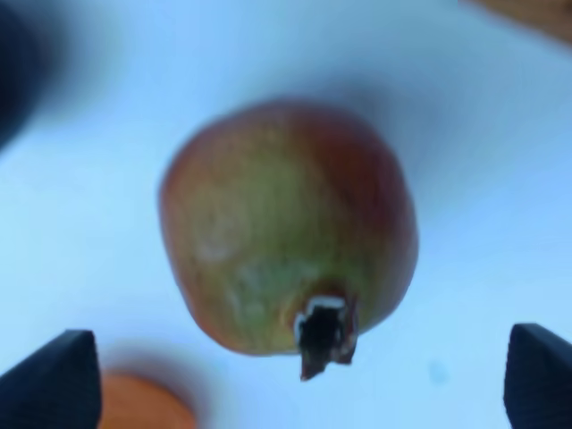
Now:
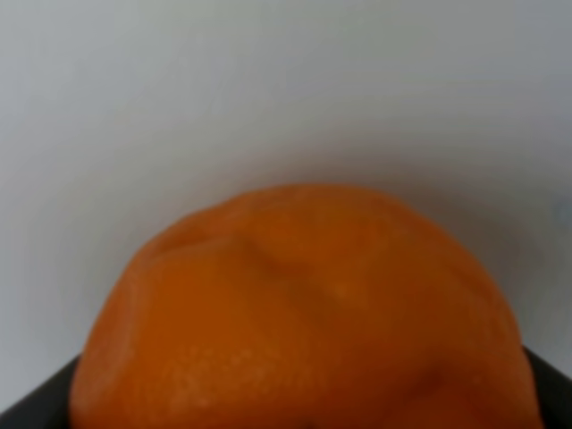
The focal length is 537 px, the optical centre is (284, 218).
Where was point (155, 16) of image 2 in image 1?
[29, 320]
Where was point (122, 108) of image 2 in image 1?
[29, 354]
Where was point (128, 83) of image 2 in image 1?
[27, 345]
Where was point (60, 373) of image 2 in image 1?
on the gripper
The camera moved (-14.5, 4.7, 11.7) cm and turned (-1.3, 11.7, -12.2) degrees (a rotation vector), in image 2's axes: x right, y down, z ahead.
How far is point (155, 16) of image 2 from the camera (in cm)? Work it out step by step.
In image 1: (29, 320)
Lens distortion: small
With the camera's turn undone = (29, 320) rotated by (1.3, -11.7, 12.2) degrees = (-138, 244)
Shift in x = -138 - 155 = -293 px
Pixels from centre = -138 - 284 = -422 px
Depth = (focal length * move right - pixels from centre * move ahead) / shift = (537 * (-14.5) - (-422) * 11.7) / (-293) = (-7786.5 - (-4937.4)) / (-293) = -2849.1 / (-293) = 9.7 cm
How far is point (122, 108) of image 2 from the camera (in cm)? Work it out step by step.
In image 1: (29, 354)
Lens distortion: small
With the camera's turn undone = (29, 354) rotated by (1.3, -11.7, 12.2) degrees = (-146, 282)
Shift in x = -146 - 122 = -268 px
Pixels from centre = -146 - 284 = -430 px
Depth = (focal length * move right - pixels from centre * move ahead) / shift = (537 * (-14.5) - (-430) * 11.7) / (-268) = (-7786.5 - (-5031)) / (-268) = -2755.5 / (-268) = 10.3 cm
